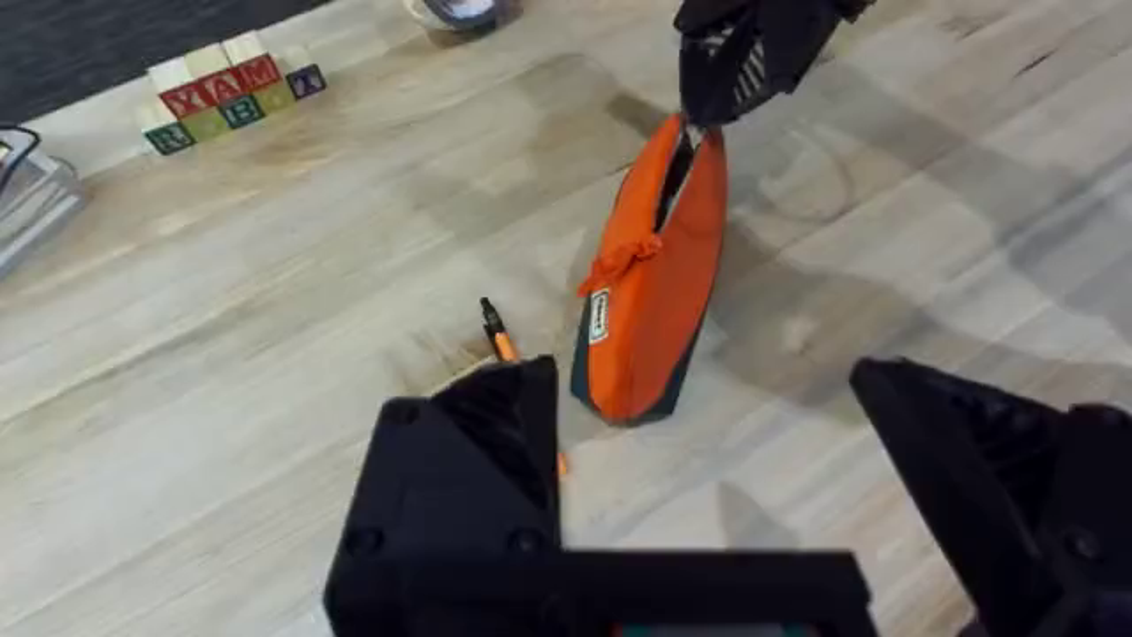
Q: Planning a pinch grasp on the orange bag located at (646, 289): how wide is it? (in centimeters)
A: Just about 8.1 cm.
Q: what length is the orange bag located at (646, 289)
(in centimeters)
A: It's 20.4 cm long.
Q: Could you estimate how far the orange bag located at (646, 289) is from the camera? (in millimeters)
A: I'd say 401 mm.
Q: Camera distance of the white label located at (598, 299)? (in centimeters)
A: Looks like 44.1 cm.
